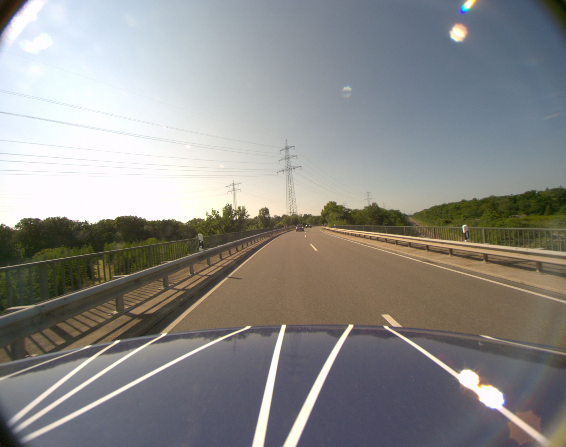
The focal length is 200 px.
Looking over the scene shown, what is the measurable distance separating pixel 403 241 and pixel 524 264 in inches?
299

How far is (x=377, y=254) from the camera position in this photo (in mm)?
11261

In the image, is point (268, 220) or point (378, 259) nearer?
point (378, 259)

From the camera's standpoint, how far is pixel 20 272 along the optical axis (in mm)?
33004

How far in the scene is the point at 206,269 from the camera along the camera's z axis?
7348 millimetres

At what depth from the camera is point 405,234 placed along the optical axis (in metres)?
12.2

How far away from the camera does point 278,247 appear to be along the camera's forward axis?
14038 millimetres

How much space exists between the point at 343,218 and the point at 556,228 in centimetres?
5347

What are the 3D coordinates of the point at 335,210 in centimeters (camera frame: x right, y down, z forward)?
(1534, -469, 5957)

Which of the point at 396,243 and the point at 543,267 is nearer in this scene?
the point at 543,267

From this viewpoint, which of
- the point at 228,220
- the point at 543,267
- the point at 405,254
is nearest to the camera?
the point at 543,267

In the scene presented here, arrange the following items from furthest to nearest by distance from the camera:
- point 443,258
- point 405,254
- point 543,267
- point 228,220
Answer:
point 228,220 > point 405,254 > point 443,258 > point 543,267

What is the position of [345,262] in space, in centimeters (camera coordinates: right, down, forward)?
(288, 170, 930)

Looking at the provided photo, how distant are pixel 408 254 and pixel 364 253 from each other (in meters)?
2.17

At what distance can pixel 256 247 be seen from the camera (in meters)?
13.8

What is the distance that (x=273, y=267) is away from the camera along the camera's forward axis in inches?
307

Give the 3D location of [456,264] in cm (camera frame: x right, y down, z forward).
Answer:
(655, 147, 757)

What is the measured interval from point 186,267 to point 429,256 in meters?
9.83

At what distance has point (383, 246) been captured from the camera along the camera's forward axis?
1351 cm

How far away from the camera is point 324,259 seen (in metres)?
10.3

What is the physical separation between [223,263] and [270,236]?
1760 centimetres

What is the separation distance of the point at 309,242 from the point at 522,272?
567 inches

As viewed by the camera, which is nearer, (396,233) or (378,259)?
(378,259)
